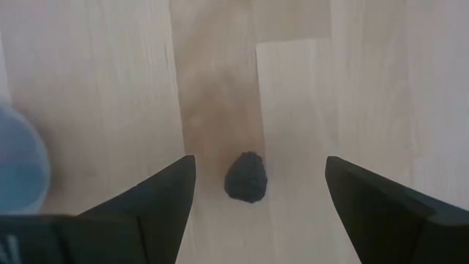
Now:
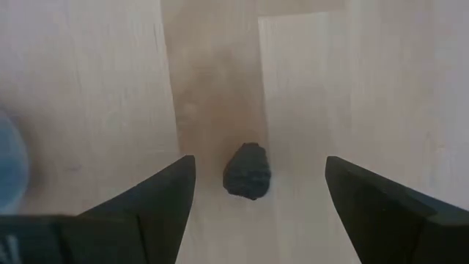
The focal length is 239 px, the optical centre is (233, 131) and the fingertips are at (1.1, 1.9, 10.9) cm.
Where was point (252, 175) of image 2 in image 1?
[250, 181]
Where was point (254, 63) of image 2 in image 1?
[252, 82]
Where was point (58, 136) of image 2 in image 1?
[77, 143]
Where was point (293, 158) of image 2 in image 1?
[288, 165]
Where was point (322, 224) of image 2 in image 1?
[316, 225]
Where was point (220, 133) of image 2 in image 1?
[221, 142]
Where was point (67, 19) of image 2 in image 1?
[87, 40]
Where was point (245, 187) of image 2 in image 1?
[244, 191]
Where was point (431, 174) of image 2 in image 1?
[410, 180]
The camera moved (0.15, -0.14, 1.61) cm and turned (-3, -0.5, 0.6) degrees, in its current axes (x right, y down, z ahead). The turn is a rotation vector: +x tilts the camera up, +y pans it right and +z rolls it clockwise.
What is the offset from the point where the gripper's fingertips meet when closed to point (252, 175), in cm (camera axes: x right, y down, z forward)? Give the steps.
In image 1: (250, 181)
Lens distortion: small
Without the rotation = (250, 181) rotated by (3, 0.5, -0.6) degrees = (252, 168)
Shift in y = 168 - 175 = -7 px, too small to triangulate
Depth by eye ≈ 11.5 cm
Right of the camera = (x - centre x) · depth / focal length = (252 - 233) · 11.5 / 239 = 0.9 cm
Down from the camera = (y - centre y) · depth / focal length = (175 - 131) · 11.5 / 239 = 2.1 cm
From the fingertips = (right, down, depth) - fingertips = (0.9, 2.1, 11.5) - (1.1, 1.9, 10.9) = (-0.2, 0.2, 0.6) cm
Is that point where the fingertips would close? yes
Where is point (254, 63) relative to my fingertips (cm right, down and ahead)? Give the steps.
In image 1: (252, 82)
Lens distortion: small
Without the rotation = (252, 82) rotated by (3, 0.5, -0.6) degrees = (254, 69)
Shift in y = 69 - 63 = 6 px, too small to triangulate
Depth by eye ≈ 12.1 cm
Right of the camera = (x - centre x) · depth / focal length = (254 - 233) · 12.1 / 239 = 1.1 cm
Down from the camera = (y - centre y) · depth / focal length = (63 - 131) · 12.1 / 239 = -3.4 cm
From the fingertips = (right, down, depth) - fingertips = (1.1, -3.4, 12.1) - (1.1, 1.9, 10.9) = (0.0, -5.3, 1.2) cm
Is that point where the fingertips would close? no
